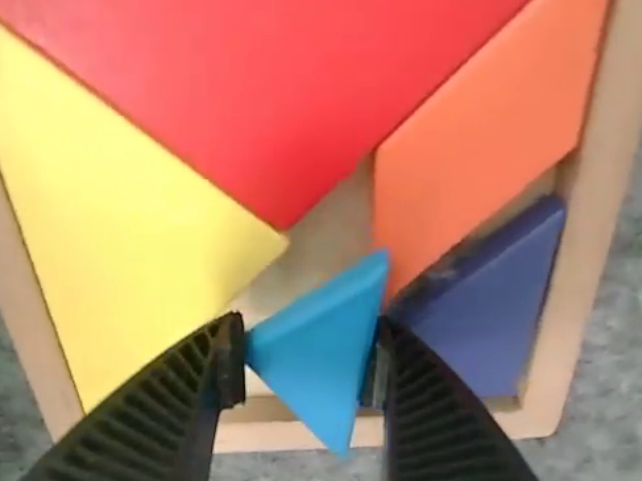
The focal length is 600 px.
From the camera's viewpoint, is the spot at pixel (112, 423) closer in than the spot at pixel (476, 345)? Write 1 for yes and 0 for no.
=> 1
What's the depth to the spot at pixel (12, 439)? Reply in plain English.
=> Seen from the camera, the spot at pixel (12, 439) lies at a depth of 16.3 centimeters.
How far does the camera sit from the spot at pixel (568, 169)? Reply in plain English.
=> Seen from the camera, the spot at pixel (568, 169) lies at a depth of 12.1 centimeters.
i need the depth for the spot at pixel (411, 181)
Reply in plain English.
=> The spot at pixel (411, 181) lies at roughly 11.7 centimeters from the camera.
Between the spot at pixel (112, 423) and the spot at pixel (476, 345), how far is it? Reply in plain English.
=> A string stretched from the spot at pixel (476, 345) to the spot at pixel (112, 423) would measure 8.6 centimeters.
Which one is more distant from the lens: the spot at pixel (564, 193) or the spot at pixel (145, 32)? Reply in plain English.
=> Comparing the spot at pixel (564, 193) with the spot at pixel (145, 32), the object at greater depth is the spot at pixel (564, 193).
